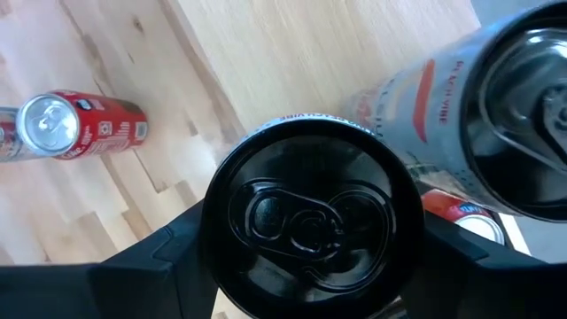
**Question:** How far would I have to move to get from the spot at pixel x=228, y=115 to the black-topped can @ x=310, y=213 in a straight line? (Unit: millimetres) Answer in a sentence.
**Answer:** A string stretched from the spot at pixel x=228, y=115 to the black-topped can @ x=310, y=213 would measure 316 millimetres.

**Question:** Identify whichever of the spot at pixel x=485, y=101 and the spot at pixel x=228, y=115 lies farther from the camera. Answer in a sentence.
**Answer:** Of the spot at pixel x=485, y=101 and the spot at pixel x=228, y=115, the one sitting further away is the spot at pixel x=228, y=115.

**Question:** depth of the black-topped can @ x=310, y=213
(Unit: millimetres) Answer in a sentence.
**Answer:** Measured from the camera, the black-topped can @ x=310, y=213 is 72 millimetres away.

